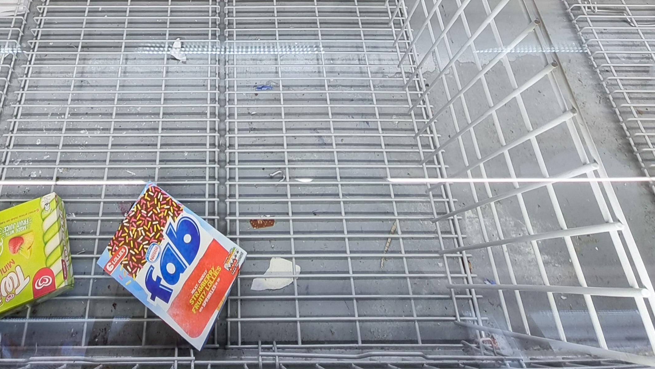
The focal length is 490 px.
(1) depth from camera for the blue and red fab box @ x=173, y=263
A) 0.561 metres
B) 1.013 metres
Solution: A
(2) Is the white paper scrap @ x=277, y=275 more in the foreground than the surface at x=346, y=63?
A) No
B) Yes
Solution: B
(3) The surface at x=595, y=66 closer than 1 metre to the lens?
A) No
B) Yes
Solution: B
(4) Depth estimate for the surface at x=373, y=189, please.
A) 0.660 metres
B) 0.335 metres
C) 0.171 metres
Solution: A
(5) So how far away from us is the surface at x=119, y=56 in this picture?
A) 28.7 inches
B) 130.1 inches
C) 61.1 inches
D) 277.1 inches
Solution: A
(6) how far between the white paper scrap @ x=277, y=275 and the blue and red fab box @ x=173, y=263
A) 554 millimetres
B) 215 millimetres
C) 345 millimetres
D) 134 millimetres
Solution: D
